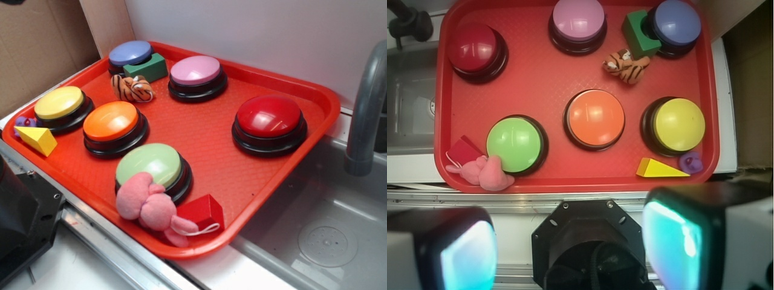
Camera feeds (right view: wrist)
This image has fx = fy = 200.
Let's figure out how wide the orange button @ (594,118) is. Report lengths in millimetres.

82

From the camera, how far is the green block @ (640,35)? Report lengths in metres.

0.268

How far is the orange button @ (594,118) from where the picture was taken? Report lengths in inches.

10.6

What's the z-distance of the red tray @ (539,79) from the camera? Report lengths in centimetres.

29.6

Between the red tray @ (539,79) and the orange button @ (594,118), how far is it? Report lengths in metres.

0.105

